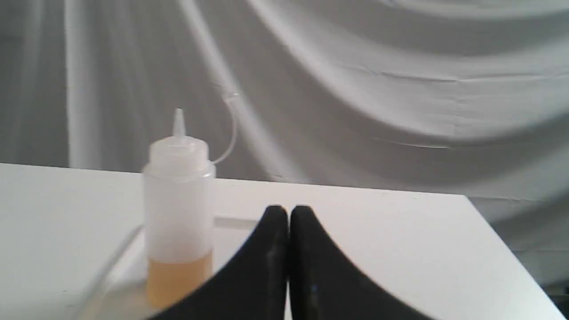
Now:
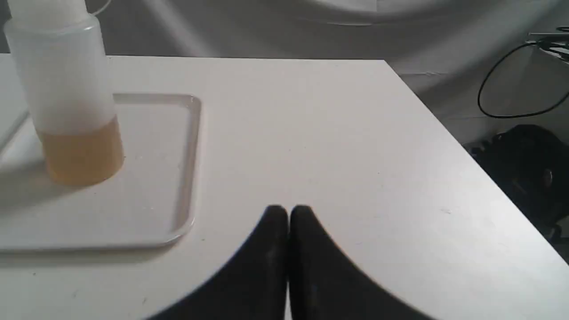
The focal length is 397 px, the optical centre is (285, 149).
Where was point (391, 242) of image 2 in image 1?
out of view
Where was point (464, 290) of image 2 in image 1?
out of view
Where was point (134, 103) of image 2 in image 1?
[224, 226]
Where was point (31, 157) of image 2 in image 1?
[134, 278]
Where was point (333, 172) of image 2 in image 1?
out of view
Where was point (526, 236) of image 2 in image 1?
out of view
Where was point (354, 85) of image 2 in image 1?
[434, 220]
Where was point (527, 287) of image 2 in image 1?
out of view
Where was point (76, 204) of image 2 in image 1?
out of view
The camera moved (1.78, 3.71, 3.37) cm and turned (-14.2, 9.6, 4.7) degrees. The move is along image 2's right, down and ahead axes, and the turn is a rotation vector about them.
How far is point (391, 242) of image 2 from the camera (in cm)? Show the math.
Same point in image 1: out of view, so can't triangulate
Estimated depth ≈ 33.4 cm
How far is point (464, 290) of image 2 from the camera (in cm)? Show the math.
Same point in image 1: out of view, so can't triangulate
Estimated depth ≈ 30.2 cm
